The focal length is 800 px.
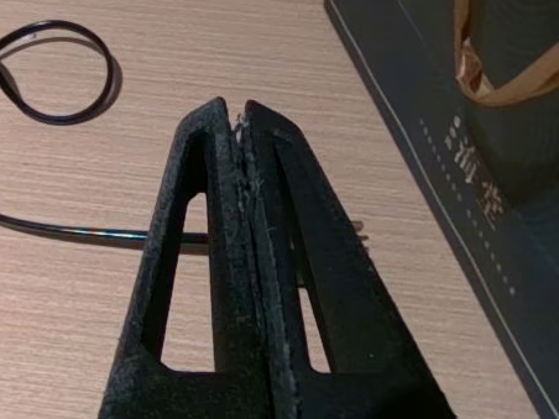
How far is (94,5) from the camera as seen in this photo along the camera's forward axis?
401mm

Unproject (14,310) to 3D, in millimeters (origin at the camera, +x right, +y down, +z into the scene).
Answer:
(-98, 37, 287)

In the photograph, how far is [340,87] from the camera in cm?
38.0

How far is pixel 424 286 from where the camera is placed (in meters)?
0.319

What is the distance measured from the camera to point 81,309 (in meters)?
0.291

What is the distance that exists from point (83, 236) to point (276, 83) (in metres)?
0.122

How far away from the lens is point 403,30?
12.96 inches

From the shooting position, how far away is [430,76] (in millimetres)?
315

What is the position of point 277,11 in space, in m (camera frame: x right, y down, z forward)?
(-0.002, -0.102, 0.411)

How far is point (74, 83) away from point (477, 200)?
0.186 meters

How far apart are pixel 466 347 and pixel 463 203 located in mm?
53

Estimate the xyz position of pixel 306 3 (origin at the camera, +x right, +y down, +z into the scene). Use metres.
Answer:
(0.013, -0.108, 0.418)

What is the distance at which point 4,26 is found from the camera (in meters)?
0.385

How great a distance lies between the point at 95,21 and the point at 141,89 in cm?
5.7

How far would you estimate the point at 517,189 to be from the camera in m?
0.275

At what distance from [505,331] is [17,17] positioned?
27.0 cm

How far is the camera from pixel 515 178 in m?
0.276
